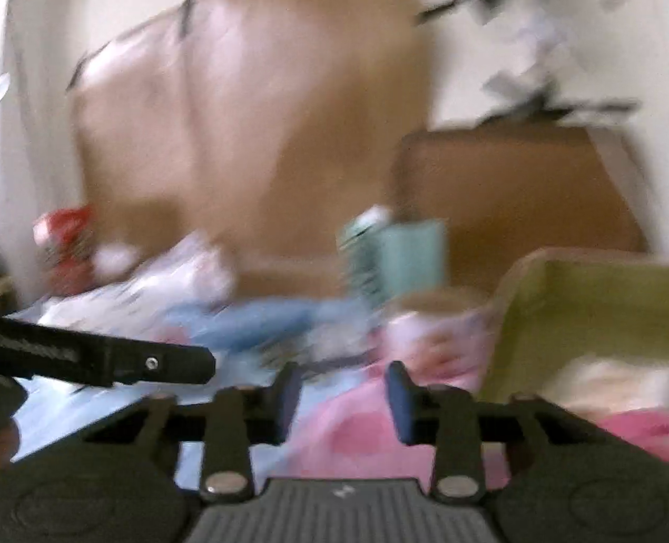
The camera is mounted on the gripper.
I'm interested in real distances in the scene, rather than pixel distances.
Measure point column 308, row 197 to point column 91, row 57, straight line. No need to be exact.
Around 63 cm.
Estimate the real-world distance between point column 270, row 106 and point column 413, row 355. No need to be exact.
Around 44 cm.
Between point column 91, row 57 and point column 270, row 106, which is further from where the shot was taken?
Point column 91, row 57.
